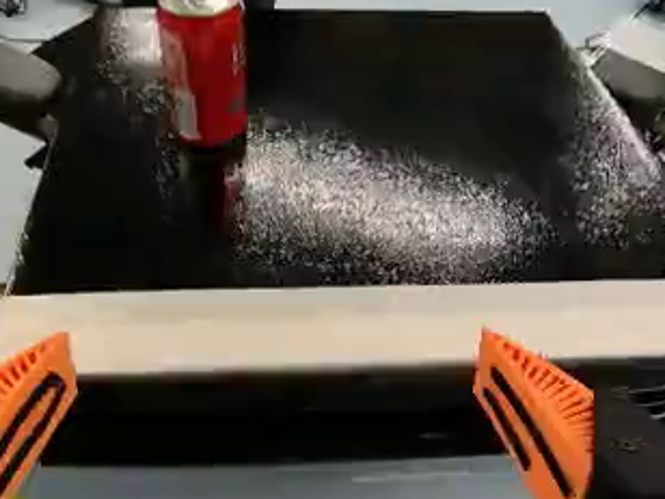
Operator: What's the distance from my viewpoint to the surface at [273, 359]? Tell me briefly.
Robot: The depth of the surface at [273, 359] is 28.1cm.
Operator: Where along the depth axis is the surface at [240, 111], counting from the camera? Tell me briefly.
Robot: From where the picture was taken, the surface at [240, 111] is about 37.1cm away.
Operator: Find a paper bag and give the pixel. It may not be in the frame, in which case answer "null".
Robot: null
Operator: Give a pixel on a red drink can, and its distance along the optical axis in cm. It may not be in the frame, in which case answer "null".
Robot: [204, 61], 32.1cm
